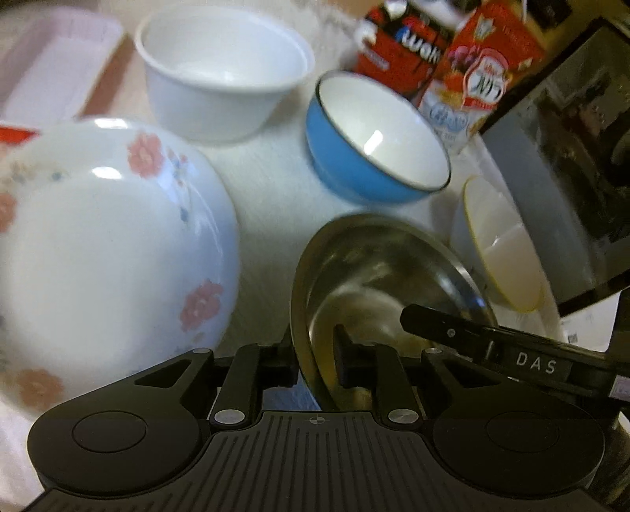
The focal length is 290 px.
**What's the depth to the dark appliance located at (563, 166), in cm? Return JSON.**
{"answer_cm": 31.7}

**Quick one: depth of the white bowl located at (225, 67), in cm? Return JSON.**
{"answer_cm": 24.7}

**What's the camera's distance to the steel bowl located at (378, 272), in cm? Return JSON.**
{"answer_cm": 19.0}

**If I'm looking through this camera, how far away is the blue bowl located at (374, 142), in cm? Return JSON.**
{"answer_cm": 28.5}

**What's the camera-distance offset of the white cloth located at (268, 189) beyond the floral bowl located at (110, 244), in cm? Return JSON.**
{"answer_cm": 8.0}

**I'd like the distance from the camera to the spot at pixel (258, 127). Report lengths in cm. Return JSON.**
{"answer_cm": 23.2}

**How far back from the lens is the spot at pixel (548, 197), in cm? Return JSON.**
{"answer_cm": 33.1}

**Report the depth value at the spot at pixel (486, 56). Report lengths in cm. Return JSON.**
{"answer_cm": 27.3}

